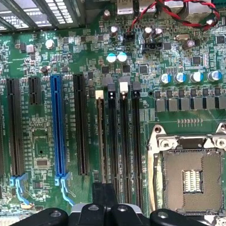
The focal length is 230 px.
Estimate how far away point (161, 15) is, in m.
0.194
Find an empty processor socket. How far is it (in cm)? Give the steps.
Location: (193, 179)
Opposite edges: (192, 150), (193, 213)
Apparent span = √((193 − 192)² + (213 − 150)²) = 63 px
Real span ≈ 5.6 cm
Depth = focal length × real span / apparent span = 230 × 5.6 / 63 = 20.4 cm
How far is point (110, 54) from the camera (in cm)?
19.9
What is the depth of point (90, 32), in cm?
20.8
